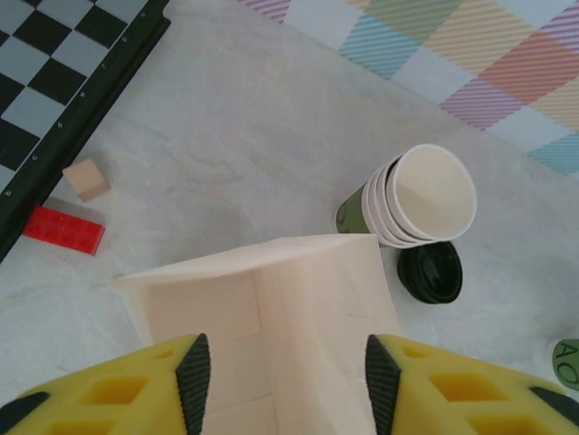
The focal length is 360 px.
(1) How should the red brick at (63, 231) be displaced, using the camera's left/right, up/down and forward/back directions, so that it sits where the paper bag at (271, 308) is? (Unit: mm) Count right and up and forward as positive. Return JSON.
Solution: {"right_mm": 204, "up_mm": -83, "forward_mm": 31}
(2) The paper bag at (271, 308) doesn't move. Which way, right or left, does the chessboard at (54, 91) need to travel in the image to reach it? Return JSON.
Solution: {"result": "right"}
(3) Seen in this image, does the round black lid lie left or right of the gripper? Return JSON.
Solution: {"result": "right"}
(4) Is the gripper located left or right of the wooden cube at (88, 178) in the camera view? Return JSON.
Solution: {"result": "right"}
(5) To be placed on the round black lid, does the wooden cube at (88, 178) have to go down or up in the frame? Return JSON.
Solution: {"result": "down"}
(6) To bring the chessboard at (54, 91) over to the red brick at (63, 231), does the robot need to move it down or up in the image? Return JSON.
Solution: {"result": "down"}
